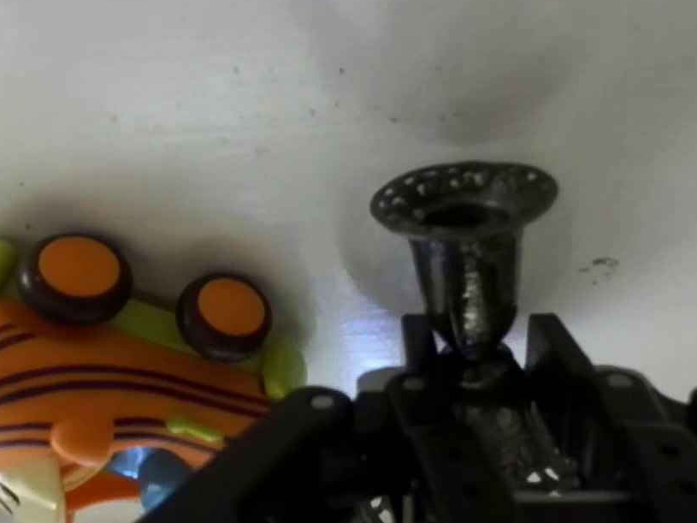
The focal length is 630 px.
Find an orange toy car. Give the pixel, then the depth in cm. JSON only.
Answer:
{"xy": [120, 380], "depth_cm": 17.5}

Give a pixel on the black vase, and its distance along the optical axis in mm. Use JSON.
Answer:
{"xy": [467, 282], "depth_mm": 167}

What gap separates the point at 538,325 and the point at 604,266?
4.9 centimetres

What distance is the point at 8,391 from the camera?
0.526 ft

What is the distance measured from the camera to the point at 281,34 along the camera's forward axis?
0.465ft

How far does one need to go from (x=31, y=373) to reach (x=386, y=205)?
101 mm

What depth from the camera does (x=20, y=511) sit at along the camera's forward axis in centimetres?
17.8

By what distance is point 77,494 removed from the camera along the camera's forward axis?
0.656 ft

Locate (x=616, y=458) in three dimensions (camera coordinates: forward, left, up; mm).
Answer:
(103, -45, -33)

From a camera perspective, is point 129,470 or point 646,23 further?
point 129,470

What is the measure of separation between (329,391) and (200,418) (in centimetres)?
7.5

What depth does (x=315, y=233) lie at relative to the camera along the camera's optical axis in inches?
7.35

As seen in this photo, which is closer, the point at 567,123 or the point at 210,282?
the point at 567,123

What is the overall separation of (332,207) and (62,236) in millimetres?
77

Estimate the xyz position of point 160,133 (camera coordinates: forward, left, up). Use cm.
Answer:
(16.2, 4.8, 3.2)

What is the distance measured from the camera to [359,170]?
16.9 cm

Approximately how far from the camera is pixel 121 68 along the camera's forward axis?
149 millimetres

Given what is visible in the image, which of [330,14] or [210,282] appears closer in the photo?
[330,14]

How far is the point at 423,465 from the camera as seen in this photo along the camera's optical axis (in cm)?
9.3
